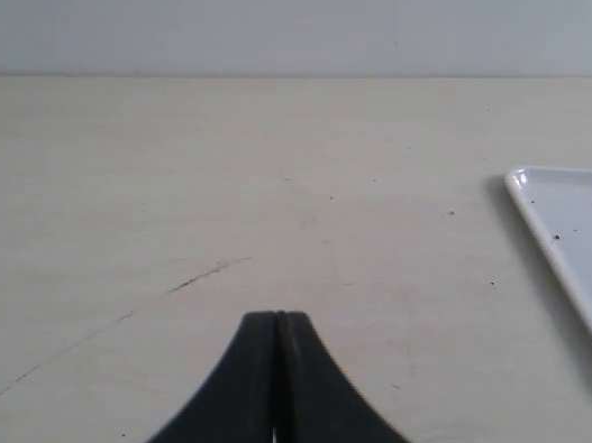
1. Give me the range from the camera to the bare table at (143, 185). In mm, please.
461 millimeters
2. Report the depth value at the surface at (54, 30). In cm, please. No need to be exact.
59 centimeters
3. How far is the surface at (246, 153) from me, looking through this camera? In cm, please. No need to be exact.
51 centimeters
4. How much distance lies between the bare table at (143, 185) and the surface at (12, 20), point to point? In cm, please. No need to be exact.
28 centimeters
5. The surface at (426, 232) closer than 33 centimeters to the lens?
no
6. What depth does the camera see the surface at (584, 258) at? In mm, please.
418 millimeters
